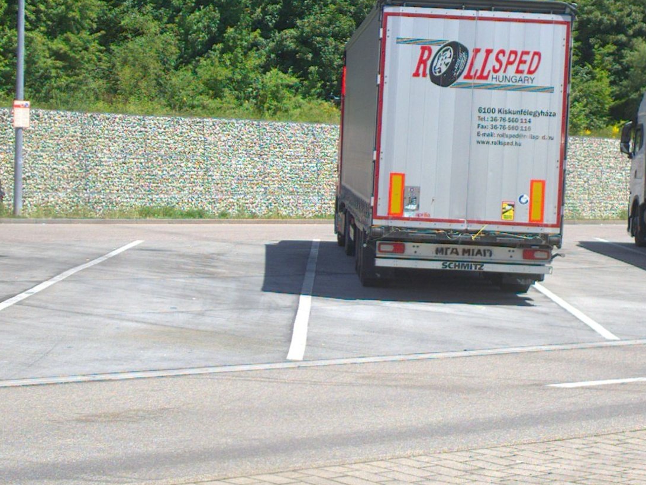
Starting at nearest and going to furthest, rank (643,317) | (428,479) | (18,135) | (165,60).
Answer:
(428,479) → (643,317) → (18,135) → (165,60)

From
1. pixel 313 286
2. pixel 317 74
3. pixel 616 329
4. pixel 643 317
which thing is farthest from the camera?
pixel 317 74

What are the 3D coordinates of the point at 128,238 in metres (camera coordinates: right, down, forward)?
(-3.86, -0.08, 40.17)

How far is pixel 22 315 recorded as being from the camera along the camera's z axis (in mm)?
22338

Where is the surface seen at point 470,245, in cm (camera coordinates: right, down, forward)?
(196, 4, 2692)

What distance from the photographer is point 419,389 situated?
15899 mm

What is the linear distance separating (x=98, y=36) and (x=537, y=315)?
29.8 metres

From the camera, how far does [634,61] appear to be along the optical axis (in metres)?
70.0

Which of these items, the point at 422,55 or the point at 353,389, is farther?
the point at 422,55

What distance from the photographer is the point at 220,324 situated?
22455 millimetres

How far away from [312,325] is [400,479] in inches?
499

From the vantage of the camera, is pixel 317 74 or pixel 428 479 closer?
pixel 428 479

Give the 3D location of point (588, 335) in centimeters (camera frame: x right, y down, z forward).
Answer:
(300, 105, 2287)

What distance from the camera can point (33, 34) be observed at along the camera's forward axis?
51574mm

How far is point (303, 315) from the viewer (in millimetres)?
23717

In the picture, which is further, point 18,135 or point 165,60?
point 165,60

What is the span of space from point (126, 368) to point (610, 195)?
1881 inches

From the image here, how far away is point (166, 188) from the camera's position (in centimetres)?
5173

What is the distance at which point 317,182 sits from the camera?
5541 cm

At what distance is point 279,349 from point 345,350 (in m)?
0.70

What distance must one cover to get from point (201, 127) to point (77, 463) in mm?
41875

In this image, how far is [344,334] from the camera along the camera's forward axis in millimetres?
21713

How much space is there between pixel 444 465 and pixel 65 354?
8870mm
